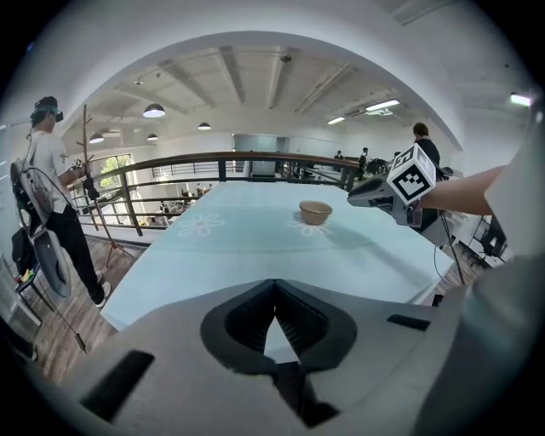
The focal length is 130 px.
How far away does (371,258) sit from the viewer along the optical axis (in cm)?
28.1

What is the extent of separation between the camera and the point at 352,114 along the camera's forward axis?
11.242 feet

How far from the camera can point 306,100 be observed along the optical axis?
4024 millimetres

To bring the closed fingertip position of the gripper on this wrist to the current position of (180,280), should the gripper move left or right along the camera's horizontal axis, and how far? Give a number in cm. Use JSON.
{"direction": "left", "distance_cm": 18.7}

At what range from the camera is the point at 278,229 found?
0.396 metres

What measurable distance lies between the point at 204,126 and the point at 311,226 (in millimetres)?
6155

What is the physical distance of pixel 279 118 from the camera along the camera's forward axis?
492.7cm

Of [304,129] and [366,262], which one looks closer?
[366,262]

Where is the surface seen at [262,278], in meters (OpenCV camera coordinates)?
(-0.018, 0.119, 0.232)

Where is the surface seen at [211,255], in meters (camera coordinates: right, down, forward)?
(-0.140, 0.090, 0.275)

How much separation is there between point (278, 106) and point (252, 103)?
1.126 m

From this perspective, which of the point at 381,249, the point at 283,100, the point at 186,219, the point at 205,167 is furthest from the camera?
the point at 205,167

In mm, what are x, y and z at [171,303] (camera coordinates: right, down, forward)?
(-168, 145, 158)

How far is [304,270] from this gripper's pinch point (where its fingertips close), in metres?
0.168

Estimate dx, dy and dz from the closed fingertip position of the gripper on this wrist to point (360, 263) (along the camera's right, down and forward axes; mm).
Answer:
(208, 61, 159)

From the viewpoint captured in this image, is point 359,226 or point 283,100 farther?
point 283,100

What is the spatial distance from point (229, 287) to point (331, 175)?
1.847 meters

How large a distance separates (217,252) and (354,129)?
7.155 meters

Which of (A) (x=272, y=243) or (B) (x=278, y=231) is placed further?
(B) (x=278, y=231)

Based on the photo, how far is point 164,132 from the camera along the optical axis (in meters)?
4.363

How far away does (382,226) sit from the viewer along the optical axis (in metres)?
0.433

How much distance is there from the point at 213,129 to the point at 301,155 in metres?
5.756

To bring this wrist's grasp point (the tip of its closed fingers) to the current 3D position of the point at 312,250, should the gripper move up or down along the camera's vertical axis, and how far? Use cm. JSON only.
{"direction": "down", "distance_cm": 3.2}

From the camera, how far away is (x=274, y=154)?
103.9 centimetres

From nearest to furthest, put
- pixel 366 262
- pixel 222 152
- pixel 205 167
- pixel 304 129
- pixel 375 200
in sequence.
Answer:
pixel 375 200 < pixel 366 262 < pixel 222 152 < pixel 304 129 < pixel 205 167

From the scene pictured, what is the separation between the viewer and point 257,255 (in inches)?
11.33

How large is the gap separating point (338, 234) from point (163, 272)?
475 mm
